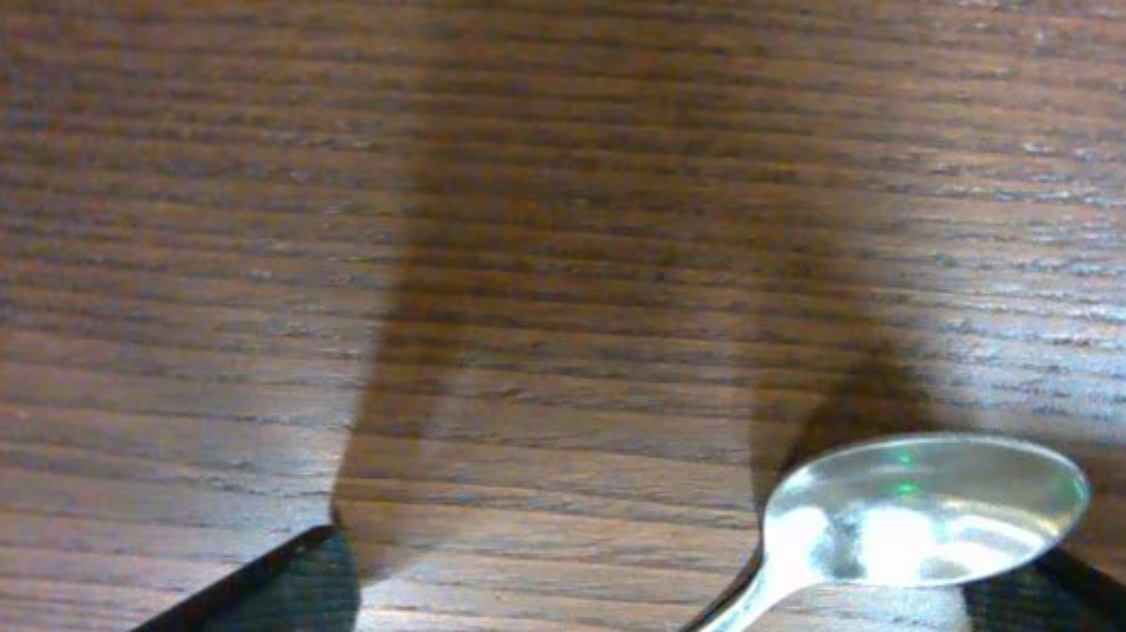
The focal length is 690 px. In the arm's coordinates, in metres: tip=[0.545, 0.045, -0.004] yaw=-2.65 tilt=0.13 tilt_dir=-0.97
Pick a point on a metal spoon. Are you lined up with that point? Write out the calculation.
Metal spoon: pixel (918, 511)
Where the gripper would land: (659, 550)
Error right in the image ~ 0.032 m
Error up in the image ~ 0.013 m
Image right, in the arm's axes = (cos(yaw), sin(yaw)) = (cos(-2.65), sin(-2.65)) = (-0.882, -0.472)
Image up, in the arm's axes = (-sin(yaw), cos(yaw)) = (0.472, -0.882)
Move = error right * image right + error up * image up = 0.032 * (-0.882, -0.472) + 0.013 * (0.472, -0.882) = (-0.022, -0.027) m
Goal = tip + move = (0.545, 0.045) + (-0.022, -0.027) = (0.523, 0.018) m
Distance to move = sqrt((-0.022)**2 + (-0.027)**2) = 0.035 m
Lined up (within 0.02 m)? 0.035 >= 0.02, so no
